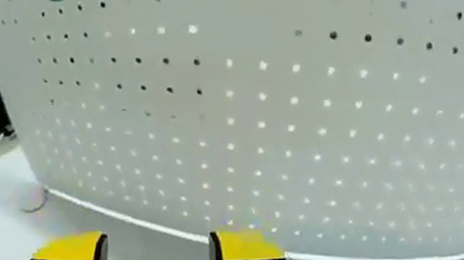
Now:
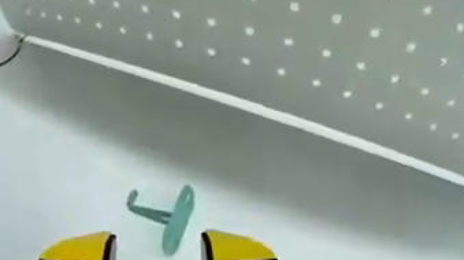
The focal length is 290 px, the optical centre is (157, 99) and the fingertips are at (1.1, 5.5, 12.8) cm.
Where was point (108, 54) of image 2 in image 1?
[122, 210]
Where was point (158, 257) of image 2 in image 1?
out of view
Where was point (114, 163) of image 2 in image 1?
out of view
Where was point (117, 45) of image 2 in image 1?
[128, 201]
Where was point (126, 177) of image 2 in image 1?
out of view
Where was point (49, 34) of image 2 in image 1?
[71, 189]
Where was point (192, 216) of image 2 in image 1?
out of view
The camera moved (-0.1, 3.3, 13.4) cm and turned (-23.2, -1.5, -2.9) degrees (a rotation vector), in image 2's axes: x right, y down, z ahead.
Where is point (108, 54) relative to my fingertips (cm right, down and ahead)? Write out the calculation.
In image 1: (122, 210)
Lens distortion: too large to triangulate
Depth by eye ≈ 26.9 cm
Right of the camera = (x - centre x) · depth / focal length = (108 - 157) · 26.9 / 290 = -4.5 cm
Down from the camera = (y - centre y) · depth / focal length = (54 - 99) · 26.9 / 290 = -4.2 cm
From the fingertips = (right, down, depth) - fingertips = (-4.5, -4.2, 26.9) - (1.1, 5.5, 12.8) = (-5.6, -9.7, 14.1) cm
If I closed now, would that point be between the fingertips? no
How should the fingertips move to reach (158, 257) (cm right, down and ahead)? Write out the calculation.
In image 1: out of view, so can't triangulate
Depth by eye ≈ 16.0 cm
Right of the camera ≈ 0.0 cm
Down from the camera ≈ 9.8 cm
From the fingertips = (right, down, depth) - fingertips = (0.0, 9.8, 16.0) - (1.1, 5.5, 12.8) = (-1.1, 4.3, 3.2) cm
If I closed now, would that point be between the fingertips? no
